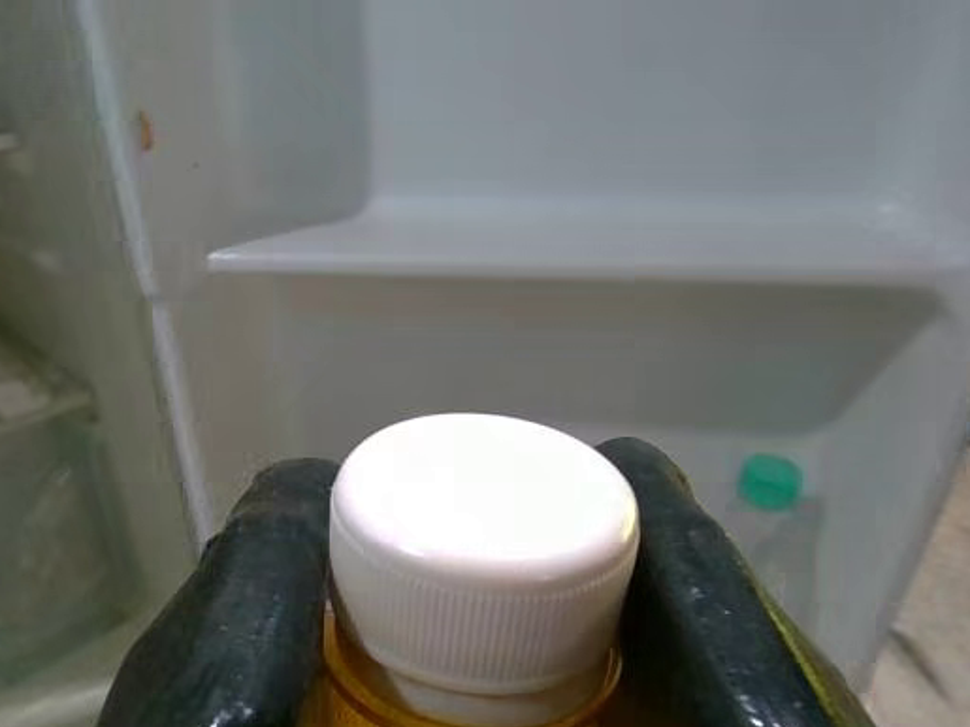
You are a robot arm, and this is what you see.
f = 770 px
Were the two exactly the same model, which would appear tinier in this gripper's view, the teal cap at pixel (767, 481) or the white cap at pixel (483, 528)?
the teal cap
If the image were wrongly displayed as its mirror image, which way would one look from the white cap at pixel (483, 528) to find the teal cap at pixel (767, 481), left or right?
left
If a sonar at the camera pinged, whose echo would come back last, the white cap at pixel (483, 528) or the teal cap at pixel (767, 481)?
the teal cap
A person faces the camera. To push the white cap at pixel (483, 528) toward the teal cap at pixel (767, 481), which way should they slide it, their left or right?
left
